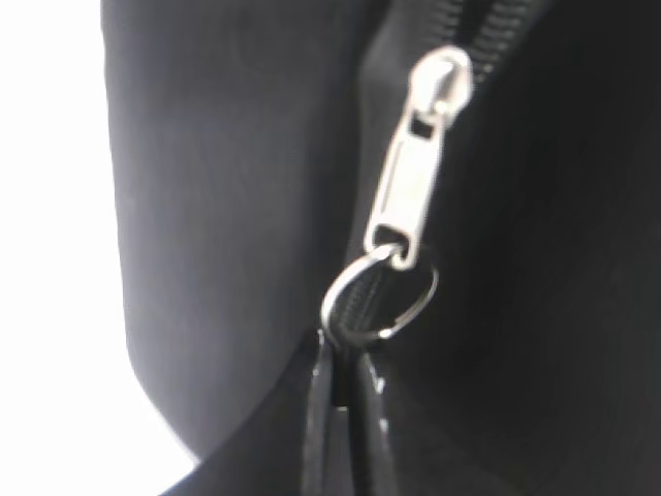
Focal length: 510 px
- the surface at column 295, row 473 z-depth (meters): 0.07
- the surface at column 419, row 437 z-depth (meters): 0.08
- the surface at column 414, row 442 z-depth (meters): 0.07
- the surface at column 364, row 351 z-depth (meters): 0.10
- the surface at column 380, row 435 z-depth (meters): 0.08
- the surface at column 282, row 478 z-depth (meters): 0.06
